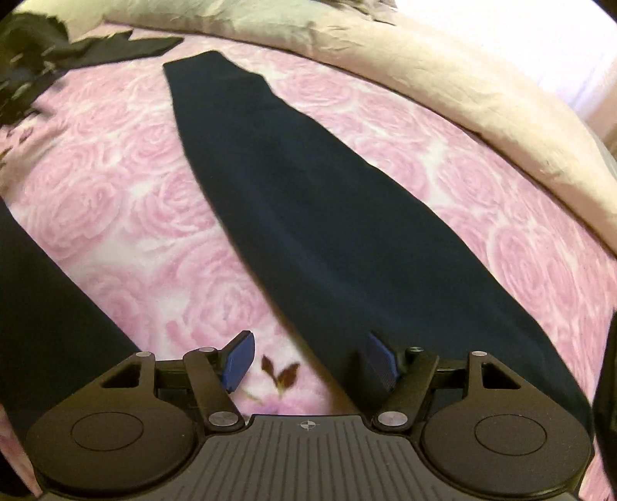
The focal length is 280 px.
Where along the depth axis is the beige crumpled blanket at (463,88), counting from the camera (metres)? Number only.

0.378

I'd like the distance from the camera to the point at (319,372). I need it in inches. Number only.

7.7

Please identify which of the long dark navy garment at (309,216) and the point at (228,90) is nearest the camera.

long dark navy garment at (309,216)

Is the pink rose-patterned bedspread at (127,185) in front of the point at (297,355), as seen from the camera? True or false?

false

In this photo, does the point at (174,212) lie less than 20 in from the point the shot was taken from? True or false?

true

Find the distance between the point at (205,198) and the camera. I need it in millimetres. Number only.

260

